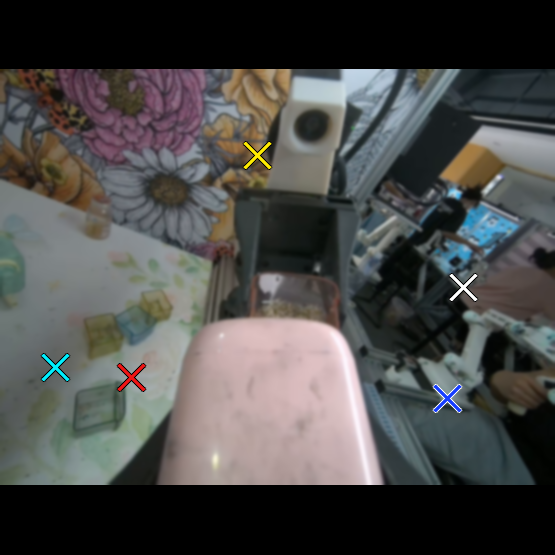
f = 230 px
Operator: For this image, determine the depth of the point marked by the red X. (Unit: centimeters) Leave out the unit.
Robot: 39.0
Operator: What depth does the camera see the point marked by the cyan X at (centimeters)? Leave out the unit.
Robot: 34.7
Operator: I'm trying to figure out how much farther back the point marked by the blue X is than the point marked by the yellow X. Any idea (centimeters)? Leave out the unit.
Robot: 17.1
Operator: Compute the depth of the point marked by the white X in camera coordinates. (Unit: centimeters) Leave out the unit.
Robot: 258.3
